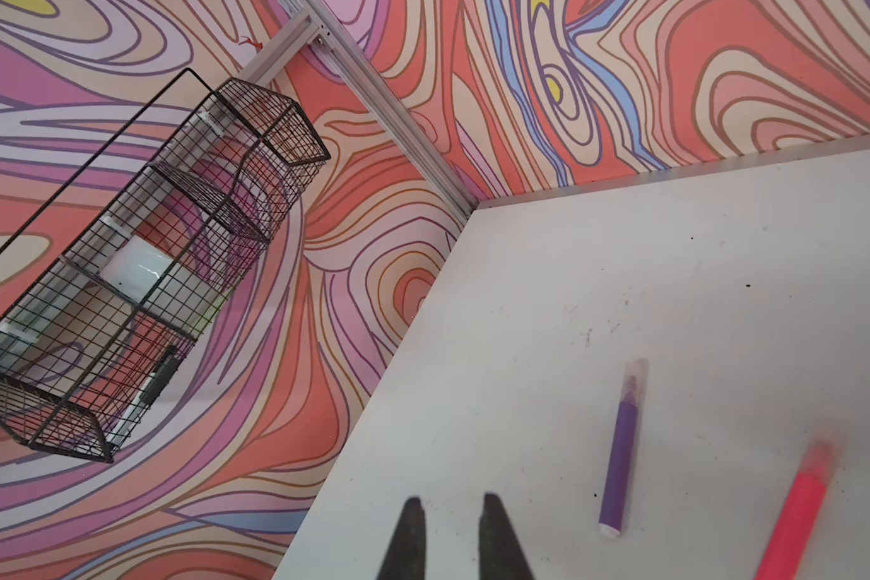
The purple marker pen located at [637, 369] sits 334 millimetres from the gripper's fingertips.
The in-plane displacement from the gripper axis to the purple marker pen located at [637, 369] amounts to 175 millimetres right and 152 millimetres down.
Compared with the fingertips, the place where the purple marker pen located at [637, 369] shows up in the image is higher.
